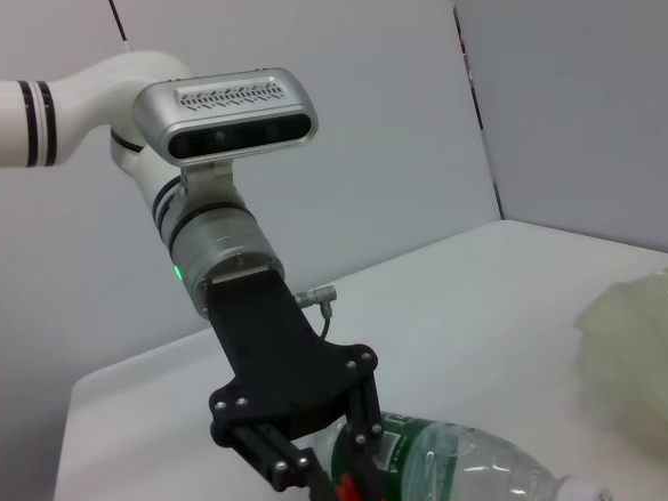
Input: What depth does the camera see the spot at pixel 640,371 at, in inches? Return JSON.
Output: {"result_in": 17.6}
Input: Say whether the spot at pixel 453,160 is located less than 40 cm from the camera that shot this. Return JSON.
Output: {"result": false}
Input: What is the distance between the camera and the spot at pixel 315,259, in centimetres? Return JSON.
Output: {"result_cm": 91.6}
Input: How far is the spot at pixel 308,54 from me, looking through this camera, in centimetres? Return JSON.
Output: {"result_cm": 85.8}
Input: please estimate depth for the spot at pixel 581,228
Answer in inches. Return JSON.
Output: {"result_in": 31.9}
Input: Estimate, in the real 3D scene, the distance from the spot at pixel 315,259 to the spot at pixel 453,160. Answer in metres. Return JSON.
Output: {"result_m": 0.232}
